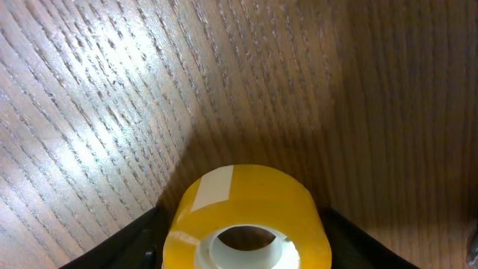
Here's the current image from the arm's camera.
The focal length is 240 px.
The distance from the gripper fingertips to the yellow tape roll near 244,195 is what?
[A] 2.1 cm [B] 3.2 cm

B

